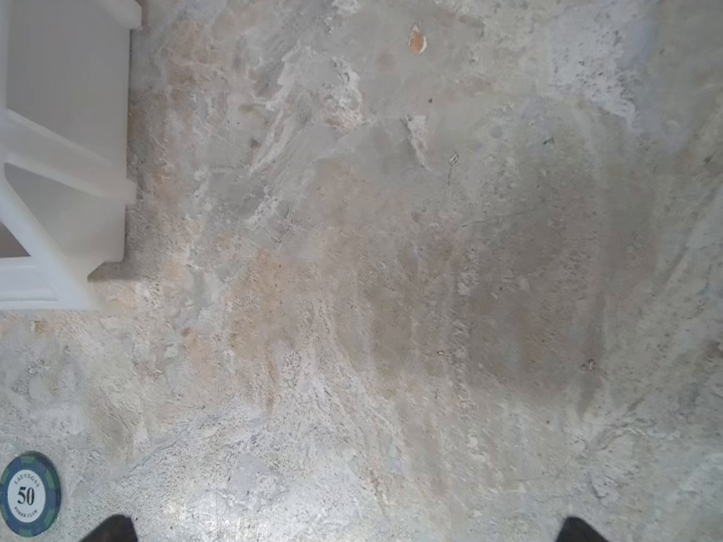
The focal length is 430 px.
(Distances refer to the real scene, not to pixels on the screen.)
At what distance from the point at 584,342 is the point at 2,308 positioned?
0.861 ft

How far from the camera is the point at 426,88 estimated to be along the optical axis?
20.0 centimetres

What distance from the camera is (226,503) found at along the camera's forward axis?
0.653ft

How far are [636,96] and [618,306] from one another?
0.079 m

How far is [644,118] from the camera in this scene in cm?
17.9

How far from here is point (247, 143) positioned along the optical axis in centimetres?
21.7

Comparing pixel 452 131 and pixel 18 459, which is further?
pixel 18 459

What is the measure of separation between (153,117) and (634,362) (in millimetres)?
251

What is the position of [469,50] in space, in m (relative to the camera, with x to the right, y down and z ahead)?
(0.047, -0.091, 0.197)

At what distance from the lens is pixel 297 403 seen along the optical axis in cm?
19.7

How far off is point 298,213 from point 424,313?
0.242 feet

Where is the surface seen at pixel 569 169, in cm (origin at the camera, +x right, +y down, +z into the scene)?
(8.4, -3.8, 18.3)

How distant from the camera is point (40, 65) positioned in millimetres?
173

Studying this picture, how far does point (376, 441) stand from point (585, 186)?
132mm

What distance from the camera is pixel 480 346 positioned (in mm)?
183

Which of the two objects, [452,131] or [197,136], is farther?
[197,136]

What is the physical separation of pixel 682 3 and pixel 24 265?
0.942 feet

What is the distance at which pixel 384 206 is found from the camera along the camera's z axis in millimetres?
198

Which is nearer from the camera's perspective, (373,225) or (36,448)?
(373,225)

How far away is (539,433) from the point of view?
0.174 metres

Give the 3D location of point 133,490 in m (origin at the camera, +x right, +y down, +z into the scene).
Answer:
(-0.116, 0.104, 0.210)
